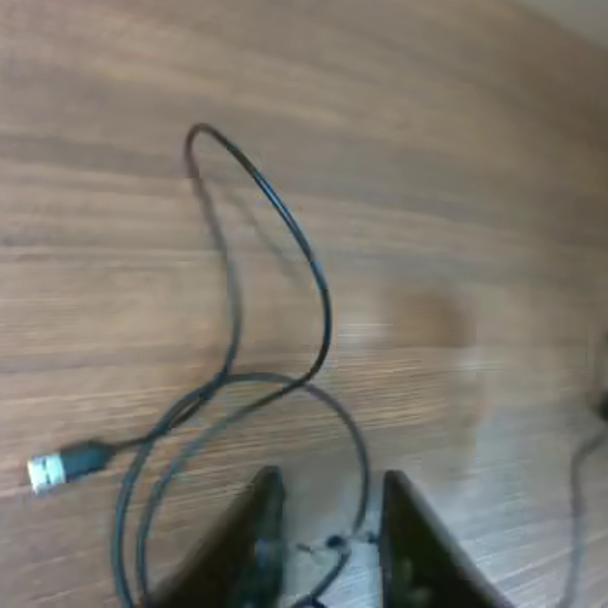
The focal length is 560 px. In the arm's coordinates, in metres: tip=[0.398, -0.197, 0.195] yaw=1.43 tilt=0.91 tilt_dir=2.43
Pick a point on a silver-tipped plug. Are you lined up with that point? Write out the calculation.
Silver-tipped plug: pixel (56, 470)
Where the gripper would land, going straight down: (83, 466)
Error right in the picture ≈ -0.011 m
Error up in the picture ≈ -0.003 m
Picture right, in the arm's axes = (cos(yaw), sin(yaw)) = (cos(1.43), sin(1.43)) = (0.140, 0.990)
Picture up, in the arm's axes = (-sin(yaw), cos(yaw)) = (-0.990, 0.140)
Move = error right * picture right + error up * picture up = -0.011 * (0.140, 0.990) + (-0.003) * (-0.990, 0.140) = (0.001, -0.011) m
Target = tip + move = (0.398, -0.197) + (0.001, -0.011) = (0.399, -0.208) m
Length of the move = sqrt(0.001^2 + (-0.011)^2) = 0.011 m
Lined up (within 0.02 m)? 0.011 < 0.02, so yes
